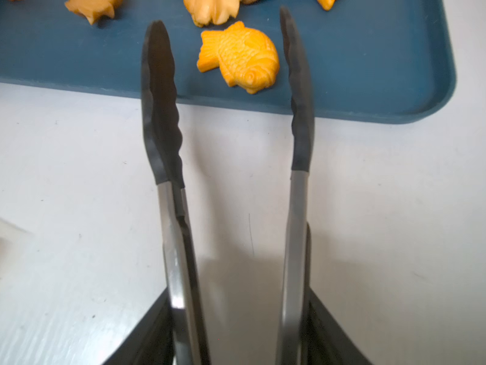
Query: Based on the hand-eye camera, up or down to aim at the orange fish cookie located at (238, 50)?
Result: Up
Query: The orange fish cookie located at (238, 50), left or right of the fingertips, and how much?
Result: Right 0.2 centimeters
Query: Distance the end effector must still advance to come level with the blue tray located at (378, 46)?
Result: About 11.6 centimeters
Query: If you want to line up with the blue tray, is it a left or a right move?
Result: Right
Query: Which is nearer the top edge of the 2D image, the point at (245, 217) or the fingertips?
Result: The point at (245, 217)
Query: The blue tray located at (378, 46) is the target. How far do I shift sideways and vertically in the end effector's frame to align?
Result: Right 10.7 centimeters / up 10.3 centimeters
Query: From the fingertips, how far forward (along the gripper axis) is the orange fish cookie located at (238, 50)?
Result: About 8.9 centimeters
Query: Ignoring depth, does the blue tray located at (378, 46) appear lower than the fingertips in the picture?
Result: No
